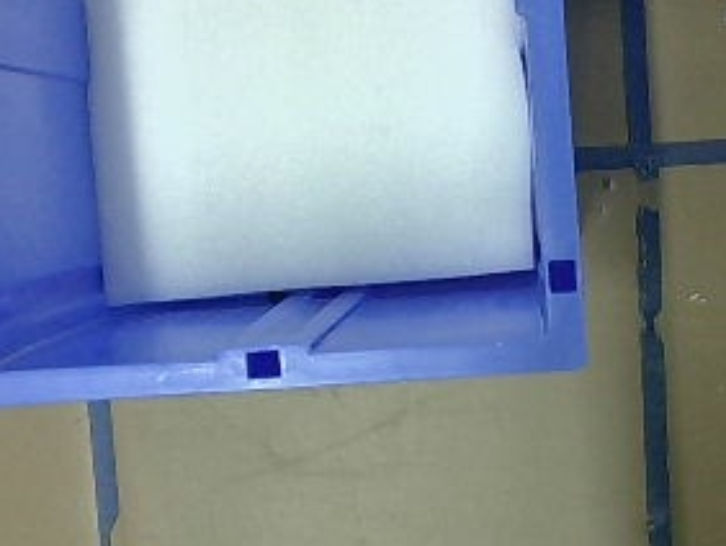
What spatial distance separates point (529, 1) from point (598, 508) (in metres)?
0.244

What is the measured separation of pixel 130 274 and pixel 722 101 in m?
0.250

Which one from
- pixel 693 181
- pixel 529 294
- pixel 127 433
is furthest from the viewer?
pixel 127 433

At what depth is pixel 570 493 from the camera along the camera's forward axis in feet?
1.667

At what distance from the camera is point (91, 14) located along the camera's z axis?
478 millimetres

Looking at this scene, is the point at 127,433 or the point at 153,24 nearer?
the point at 153,24

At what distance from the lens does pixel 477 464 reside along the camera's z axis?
0.513 meters

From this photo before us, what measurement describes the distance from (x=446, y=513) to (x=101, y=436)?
0.507ft

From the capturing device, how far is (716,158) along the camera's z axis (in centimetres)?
48.3

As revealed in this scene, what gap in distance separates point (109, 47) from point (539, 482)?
25.1cm

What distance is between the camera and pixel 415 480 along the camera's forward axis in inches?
20.39

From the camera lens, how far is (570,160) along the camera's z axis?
0.359m

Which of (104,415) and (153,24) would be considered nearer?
(153,24)

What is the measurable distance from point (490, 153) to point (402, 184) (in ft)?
0.119

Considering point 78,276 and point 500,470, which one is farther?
point 500,470

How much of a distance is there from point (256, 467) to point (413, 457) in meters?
0.069

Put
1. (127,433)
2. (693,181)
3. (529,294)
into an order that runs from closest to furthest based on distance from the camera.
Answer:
(529,294)
(693,181)
(127,433)

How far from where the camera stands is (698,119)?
0.482 m

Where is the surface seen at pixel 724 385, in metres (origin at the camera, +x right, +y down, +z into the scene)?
(0.153, 0.048, 0.493)

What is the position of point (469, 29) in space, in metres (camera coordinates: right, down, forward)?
(0.041, -0.094, 0.458)

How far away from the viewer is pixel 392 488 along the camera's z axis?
0.520 m

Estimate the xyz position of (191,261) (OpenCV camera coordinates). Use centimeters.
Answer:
(-6.7, -0.5, 48.2)

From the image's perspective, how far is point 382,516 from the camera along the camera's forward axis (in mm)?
522
